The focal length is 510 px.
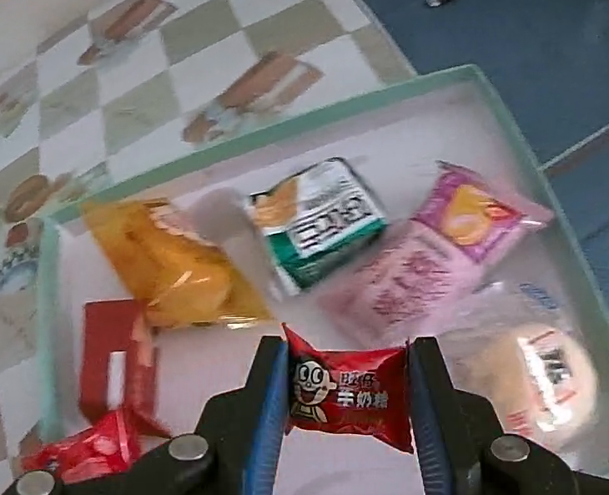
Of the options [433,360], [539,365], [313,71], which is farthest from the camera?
[313,71]

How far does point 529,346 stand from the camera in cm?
18.7

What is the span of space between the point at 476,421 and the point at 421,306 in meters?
0.134

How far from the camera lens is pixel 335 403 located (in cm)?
12.0

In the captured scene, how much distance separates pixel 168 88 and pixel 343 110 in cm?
15.9

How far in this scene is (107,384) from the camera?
0.255 metres

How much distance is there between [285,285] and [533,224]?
126mm

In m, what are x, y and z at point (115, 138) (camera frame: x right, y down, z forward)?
(-0.146, -0.081, 0.369)

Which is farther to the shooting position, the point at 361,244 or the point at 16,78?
the point at 16,78

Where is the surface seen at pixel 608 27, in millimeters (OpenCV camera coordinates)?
(216, -155, 295)

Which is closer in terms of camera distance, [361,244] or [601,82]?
[361,244]

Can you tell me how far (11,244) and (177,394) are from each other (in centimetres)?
19.9

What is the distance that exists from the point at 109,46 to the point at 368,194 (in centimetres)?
31.0

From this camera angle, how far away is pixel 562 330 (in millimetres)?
196

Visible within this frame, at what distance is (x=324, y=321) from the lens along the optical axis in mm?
266

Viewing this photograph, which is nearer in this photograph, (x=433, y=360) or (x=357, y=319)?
(x=433, y=360)

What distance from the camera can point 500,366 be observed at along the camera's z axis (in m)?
0.191

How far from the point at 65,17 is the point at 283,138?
33.9 centimetres

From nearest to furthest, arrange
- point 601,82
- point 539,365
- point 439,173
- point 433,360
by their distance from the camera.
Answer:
point 433,360
point 539,365
point 439,173
point 601,82

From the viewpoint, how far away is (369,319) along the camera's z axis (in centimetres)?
23.1

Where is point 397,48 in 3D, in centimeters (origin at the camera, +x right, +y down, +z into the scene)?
(6.3, -13.7, 33.3)

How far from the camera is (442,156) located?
0.284 m

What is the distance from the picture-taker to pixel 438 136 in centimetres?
29.0
